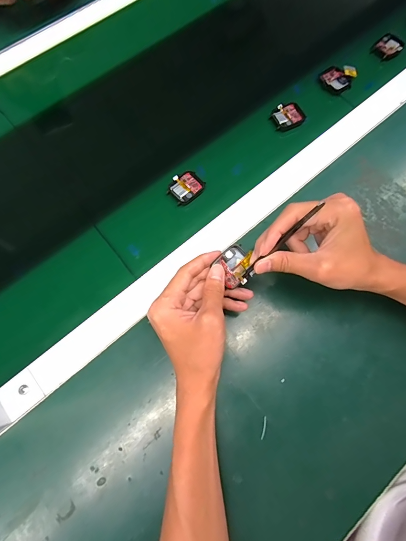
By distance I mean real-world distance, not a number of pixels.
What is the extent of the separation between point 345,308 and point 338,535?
0.737 feet

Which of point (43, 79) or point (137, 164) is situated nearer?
point (43, 79)

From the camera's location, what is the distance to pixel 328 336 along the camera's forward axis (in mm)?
347

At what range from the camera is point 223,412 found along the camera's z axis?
32.6 cm

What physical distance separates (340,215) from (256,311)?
14.5 cm

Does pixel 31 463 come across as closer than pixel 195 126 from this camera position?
Yes

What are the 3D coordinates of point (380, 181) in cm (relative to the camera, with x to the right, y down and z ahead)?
(24.2, -12.2, 41.0)

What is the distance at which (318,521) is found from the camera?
0.974ft

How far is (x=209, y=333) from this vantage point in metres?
0.276

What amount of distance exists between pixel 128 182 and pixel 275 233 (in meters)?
1.393

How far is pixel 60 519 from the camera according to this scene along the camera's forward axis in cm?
29.4

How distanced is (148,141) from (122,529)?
59.96 inches

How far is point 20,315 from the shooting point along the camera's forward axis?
0.407 metres

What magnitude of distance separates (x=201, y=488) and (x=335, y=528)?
0.150 m

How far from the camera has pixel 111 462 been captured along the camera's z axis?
309 millimetres

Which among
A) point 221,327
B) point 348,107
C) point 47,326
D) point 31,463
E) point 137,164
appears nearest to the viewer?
point 221,327

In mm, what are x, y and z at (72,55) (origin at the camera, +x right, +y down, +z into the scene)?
(-248, -409, 572)

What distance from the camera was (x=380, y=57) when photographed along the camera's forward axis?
18.95 inches

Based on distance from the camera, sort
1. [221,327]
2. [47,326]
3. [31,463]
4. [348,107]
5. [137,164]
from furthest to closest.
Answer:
1. [137,164]
2. [348,107]
3. [47,326]
4. [31,463]
5. [221,327]

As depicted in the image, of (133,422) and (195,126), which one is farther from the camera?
(195,126)

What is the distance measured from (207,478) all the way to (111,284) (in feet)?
0.769

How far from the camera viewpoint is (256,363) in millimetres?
340

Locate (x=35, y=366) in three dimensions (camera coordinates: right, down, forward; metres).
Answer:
(-0.188, 0.108, 0.338)
